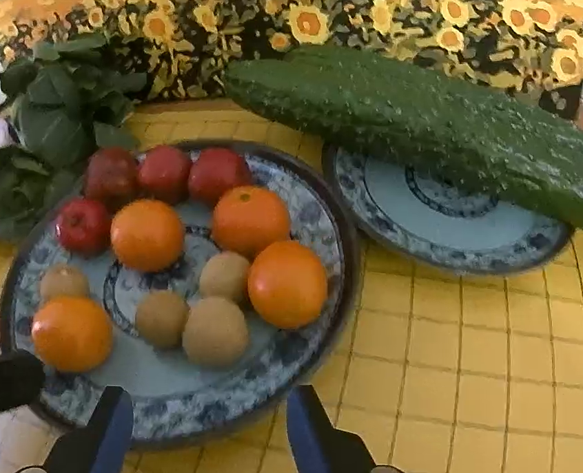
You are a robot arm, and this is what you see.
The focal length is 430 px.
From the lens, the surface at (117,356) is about 6.6 inches away.
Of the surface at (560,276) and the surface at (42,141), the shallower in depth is the surface at (560,276).
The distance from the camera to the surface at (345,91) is 8.0 inches.
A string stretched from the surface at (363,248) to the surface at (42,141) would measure 7.6 inches.
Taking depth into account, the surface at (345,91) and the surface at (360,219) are 2.6 inches apart.
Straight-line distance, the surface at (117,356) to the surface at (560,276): 8.6 inches.
